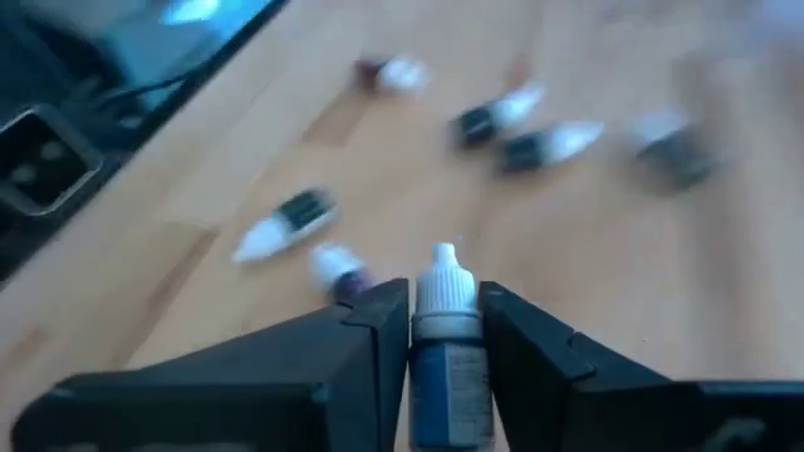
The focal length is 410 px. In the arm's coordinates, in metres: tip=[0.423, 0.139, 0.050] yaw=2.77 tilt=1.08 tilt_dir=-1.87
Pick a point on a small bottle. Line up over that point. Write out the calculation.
Small bottle: at (450, 393)
Where the gripper would land: (449, 296)
Gap right in the image ≈ -0.001 m
Gap up in the image ≈ -0.028 m
Image right, in the arm's axes = (cos(yaw), sin(yaw)) = (cos(2.77), sin(2.77)) = (-0.932, 0.363)
Image up, in the arm's axes = (-sin(yaw), cos(yaw)) = (-0.363, -0.932)
Move = gap right × image right + gap up × image up = -0.001 × (-0.932, 0.363) + (-0.028) × (-0.363, -0.932) = (0.011, 0.026) m
New position = tip + move = (0.423, 0.139) + (0.011, 0.026) = (0.434, 0.165) m
Distance to move = √(0.011² + 0.026²) = 0.028 m
Lined up already (within 0.02 m)? 0.028 ≥ 0.02, so no
